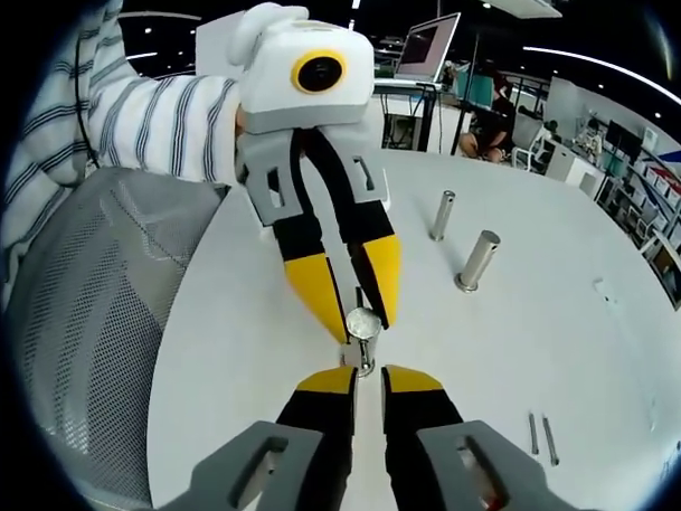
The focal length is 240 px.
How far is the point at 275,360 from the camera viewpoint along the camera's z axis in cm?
16.5

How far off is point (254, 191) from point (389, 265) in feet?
0.269

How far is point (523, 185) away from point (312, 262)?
60.9 centimetres

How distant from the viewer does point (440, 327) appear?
18.6 cm

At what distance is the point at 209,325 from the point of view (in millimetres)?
184

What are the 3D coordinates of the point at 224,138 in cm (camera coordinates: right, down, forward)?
(-10.2, -10.1, 16.9)

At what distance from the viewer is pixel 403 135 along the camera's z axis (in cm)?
239.2

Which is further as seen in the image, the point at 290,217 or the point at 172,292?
the point at 172,292

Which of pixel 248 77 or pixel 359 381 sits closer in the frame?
pixel 248 77

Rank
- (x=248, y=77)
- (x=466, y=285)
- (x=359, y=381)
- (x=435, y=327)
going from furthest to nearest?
(x=466, y=285) → (x=435, y=327) → (x=359, y=381) → (x=248, y=77)

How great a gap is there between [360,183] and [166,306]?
0.253 metres

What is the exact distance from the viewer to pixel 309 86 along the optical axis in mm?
97

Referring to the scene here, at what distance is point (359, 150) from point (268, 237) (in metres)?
0.170

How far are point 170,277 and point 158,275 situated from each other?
18 mm

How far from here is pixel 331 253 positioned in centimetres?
25.3

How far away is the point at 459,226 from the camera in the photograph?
295 millimetres

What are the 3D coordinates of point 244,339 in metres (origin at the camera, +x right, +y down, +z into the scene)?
(-0.081, 0.069, 0.177)

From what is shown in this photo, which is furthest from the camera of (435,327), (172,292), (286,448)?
(172,292)

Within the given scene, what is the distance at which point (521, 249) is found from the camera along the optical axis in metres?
0.264

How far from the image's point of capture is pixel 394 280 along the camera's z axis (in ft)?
0.402

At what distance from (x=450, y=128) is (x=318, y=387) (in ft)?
6.817

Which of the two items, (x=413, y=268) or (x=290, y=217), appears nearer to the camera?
(x=290, y=217)

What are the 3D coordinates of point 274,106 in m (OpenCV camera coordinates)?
(-0.036, -0.079, 0.105)
